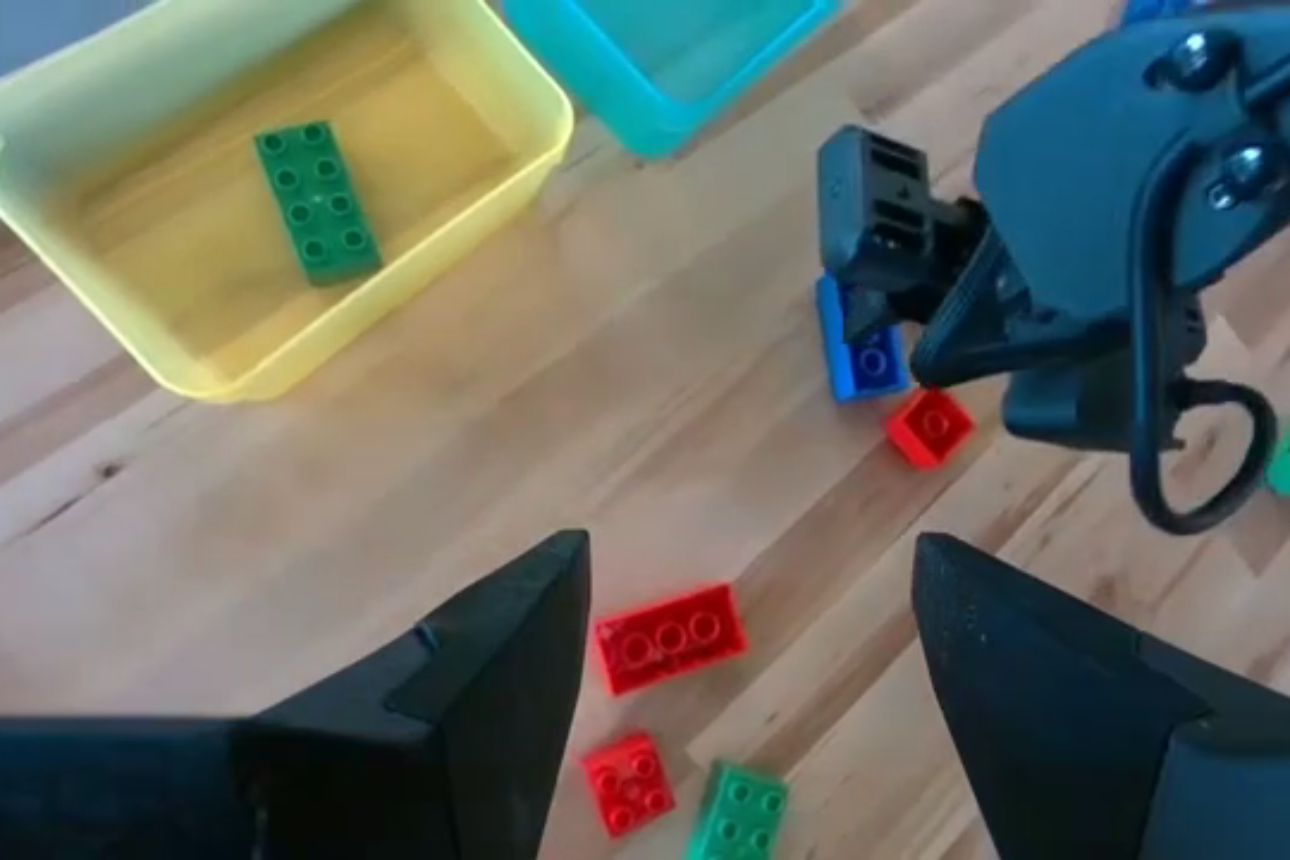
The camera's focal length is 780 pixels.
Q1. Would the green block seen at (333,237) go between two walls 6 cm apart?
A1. yes

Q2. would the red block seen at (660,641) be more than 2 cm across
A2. yes

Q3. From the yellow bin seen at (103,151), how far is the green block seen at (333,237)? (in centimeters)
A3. 9.2 cm

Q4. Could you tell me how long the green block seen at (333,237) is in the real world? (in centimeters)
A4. 6.7 cm

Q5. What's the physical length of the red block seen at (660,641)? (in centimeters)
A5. 6.3 cm

